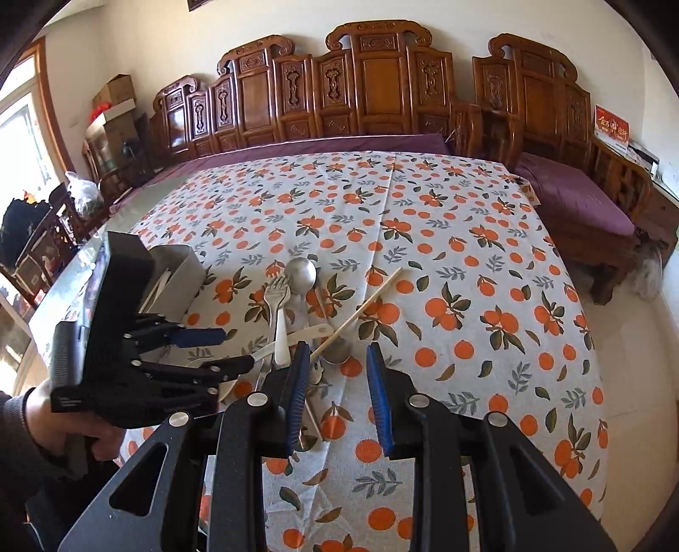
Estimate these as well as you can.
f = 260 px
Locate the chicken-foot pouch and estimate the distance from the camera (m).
This image doesn't seem to have a chicken-foot pouch in it.
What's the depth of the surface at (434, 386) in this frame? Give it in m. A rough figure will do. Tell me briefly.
It's roughly 0.22 m from the lens.
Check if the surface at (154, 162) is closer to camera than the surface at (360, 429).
No
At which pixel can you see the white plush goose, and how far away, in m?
There isn't a white plush goose in this view.
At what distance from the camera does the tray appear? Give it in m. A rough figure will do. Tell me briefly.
Depth: 0.31 m.
